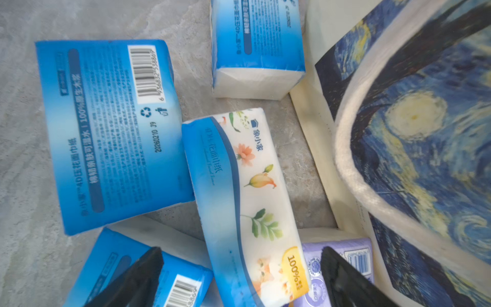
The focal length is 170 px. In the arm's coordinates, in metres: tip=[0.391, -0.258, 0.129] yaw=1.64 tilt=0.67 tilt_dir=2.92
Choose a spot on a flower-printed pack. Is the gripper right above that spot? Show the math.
Flower-printed pack: at (244, 207)
Going straight down, the gripper lands at: (235, 241)
Offset right in the picture ≈ 0.006 m
Offset up in the picture ≈ 0.021 m
Picture right, in the arm's axes = (cos(yaw), sin(yaw)) = (cos(1.64), sin(1.64)) = (-0.069, 0.998)
Picture up, in the arm's axes = (-sin(yaw), cos(yaw)) = (-0.998, -0.069)
Move = offset right × picture right + offset up × picture up = 0.006 × (-0.069, 0.998) + 0.021 × (-0.998, -0.069) = (-0.021, 0.005) m
New position = tip + move = (0.391, -0.258) + (-0.021, 0.005) = (0.370, -0.253) m
Distance to move = √((-0.021)² + 0.005²) = 0.022 m
Lined up (within 0.02 m)? 0.022 ≥ 0.02, so no
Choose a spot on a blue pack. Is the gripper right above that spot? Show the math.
Blue pack: at (116, 251)
Going straight down, the gripper lands at: (235, 241)
Offset right in the picture ≈ -0.080 m
Offset up in the picture ≈ -0.008 m
Picture right, in the arm's axes = (cos(yaw), sin(yaw)) = (cos(1.64), sin(1.64)) = (-0.069, 0.998)
Picture up, in the arm's axes = (-sin(yaw), cos(yaw)) = (-0.998, -0.069)
Move = offset right × picture right + offset up × picture up = -0.080 × (-0.069, 0.998) + (-0.008) × (-0.998, -0.069) = (0.014, -0.079) m
New position = tip + move = (0.391, -0.258) + (0.014, -0.079) = (0.405, -0.337) m
Distance to move = √(0.014² + (-0.079)²) = 0.080 m
Lined up (within 0.02 m)? 0.080 ≥ 0.02, so no
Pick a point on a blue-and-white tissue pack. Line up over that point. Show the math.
Blue-and-white tissue pack: at (115, 118)
Going straight down, the gripper lands at: (235, 241)
Offset right in the picture ≈ -0.086 m
Offset up in the picture ≈ 0.079 m
Picture right, in the arm's axes = (cos(yaw), sin(yaw)) = (cos(1.64), sin(1.64)) = (-0.069, 0.998)
Picture up, in the arm's axes = (-sin(yaw), cos(yaw)) = (-0.998, -0.069)
Move = offset right × picture right + offset up × picture up = -0.086 × (-0.069, 0.998) + 0.079 × (-0.998, -0.069) = (-0.073, -0.091) m
New position = tip + move = (0.391, -0.258) + (-0.073, -0.091) = (0.318, -0.349) m
Distance to move = √((-0.073)² + (-0.091)²) = 0.117 m
Lined up before the move (within 0.02 m)? 0.117 ≥ 0.02, so no
